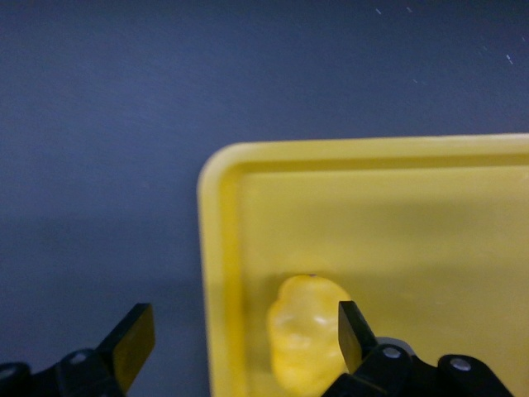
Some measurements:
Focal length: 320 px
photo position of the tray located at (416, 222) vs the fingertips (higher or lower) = higher
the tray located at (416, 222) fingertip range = 17.2cm
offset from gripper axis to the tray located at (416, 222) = 13.3cm to the right, 3.6cm up
